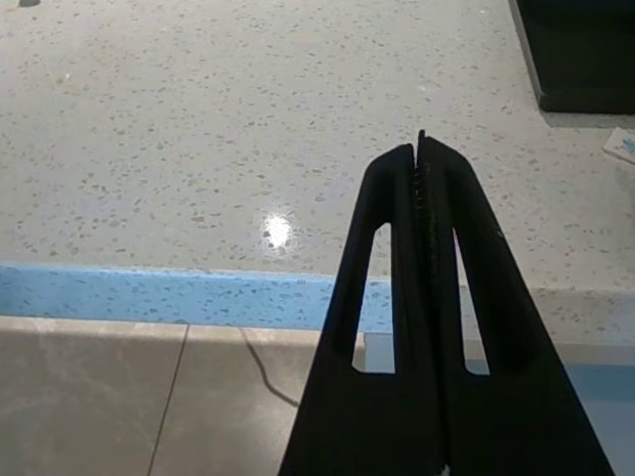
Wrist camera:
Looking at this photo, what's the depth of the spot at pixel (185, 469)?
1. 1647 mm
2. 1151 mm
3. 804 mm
2
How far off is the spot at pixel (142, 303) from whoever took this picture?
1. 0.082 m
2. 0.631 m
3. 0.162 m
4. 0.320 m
4
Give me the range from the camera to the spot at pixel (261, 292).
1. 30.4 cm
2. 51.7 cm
1
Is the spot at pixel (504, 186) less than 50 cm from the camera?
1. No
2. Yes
2
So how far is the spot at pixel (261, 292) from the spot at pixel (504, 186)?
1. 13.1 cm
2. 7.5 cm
1
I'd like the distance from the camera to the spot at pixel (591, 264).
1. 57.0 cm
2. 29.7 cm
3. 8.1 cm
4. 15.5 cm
2
